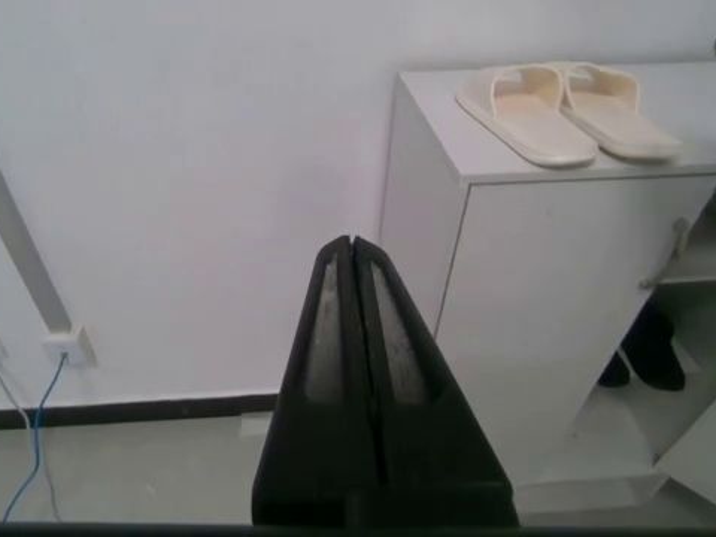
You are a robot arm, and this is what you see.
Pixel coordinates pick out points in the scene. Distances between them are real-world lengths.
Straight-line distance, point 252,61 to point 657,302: 843 mm.
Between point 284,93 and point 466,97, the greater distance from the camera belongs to point 284,93.
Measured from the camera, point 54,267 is 801 mm away.
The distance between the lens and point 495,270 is 563 mm.
